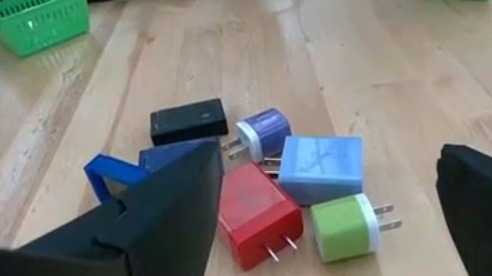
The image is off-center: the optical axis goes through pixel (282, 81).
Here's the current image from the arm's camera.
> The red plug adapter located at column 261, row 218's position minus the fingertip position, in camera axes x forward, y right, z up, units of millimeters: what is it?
(154, -24, -61)
